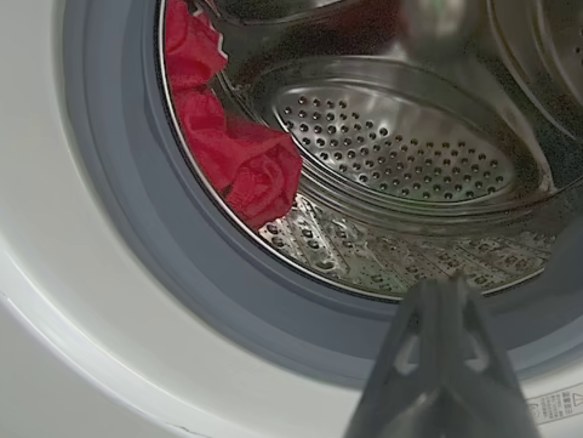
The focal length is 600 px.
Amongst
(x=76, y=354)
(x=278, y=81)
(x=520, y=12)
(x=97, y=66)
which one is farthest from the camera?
(x=278, y=81)

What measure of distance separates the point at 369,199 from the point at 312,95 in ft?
0.47

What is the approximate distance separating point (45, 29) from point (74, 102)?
3.6cm

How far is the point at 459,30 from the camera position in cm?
63.4

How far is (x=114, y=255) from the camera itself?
0.39 metres

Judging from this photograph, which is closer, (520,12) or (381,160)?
(520,12)

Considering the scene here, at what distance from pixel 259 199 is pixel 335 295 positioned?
11.0cm

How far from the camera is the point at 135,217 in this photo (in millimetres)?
372

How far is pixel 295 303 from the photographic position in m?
0.42

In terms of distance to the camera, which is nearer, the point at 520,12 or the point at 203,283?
the point at 203,283

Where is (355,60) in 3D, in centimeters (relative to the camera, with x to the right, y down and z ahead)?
(7.2, -17.7, 68.9)

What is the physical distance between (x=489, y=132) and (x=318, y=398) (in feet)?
1.38

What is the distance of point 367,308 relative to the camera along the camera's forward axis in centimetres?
43.8

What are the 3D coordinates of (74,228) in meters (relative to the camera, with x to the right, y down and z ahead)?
(-0.121, 0.007, 0.390)

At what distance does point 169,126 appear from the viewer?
1.409ft

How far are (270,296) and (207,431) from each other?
0.343 ft

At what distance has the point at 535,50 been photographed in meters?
0.61

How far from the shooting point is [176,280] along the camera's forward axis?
38.5 centimetres

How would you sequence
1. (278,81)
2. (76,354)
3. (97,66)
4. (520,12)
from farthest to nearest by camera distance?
(278,81) > (520,12) > (76,354) > (97,66)

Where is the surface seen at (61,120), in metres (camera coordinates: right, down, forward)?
(-0.116, -0.050, 0.357)

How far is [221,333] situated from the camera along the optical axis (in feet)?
1.30

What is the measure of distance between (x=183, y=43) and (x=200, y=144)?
7.0 centimetres
